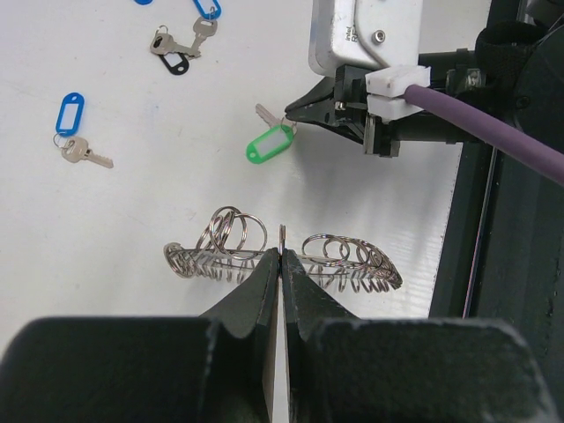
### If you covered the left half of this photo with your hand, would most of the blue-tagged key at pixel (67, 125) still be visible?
no

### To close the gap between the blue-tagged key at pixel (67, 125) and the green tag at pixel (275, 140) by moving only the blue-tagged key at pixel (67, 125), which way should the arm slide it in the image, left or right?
right

